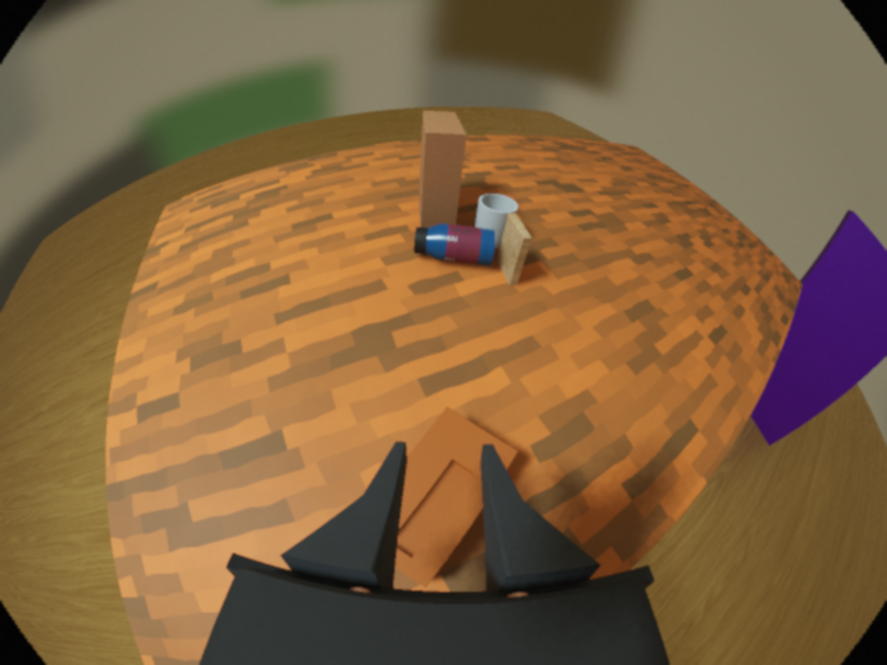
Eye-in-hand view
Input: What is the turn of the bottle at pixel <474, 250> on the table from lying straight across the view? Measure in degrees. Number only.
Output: 4
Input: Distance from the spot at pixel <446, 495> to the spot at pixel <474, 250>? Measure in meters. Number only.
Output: 0.242
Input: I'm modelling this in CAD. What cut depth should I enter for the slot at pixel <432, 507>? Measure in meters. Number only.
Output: 0.005
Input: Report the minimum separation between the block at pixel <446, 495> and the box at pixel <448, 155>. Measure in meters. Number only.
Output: 0.240
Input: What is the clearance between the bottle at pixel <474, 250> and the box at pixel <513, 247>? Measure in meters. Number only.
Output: 0.010
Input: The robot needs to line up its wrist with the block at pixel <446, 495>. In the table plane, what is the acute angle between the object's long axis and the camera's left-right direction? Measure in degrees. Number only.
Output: 56
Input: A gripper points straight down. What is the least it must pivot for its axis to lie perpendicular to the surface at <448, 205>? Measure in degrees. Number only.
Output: 90
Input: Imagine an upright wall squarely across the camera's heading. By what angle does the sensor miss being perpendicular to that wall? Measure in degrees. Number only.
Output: 38
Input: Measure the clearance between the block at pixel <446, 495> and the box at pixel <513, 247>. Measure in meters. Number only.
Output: 0.174
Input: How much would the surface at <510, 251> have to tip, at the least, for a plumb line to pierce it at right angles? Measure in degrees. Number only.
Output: 90
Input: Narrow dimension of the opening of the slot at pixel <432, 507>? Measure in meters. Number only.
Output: 0.016
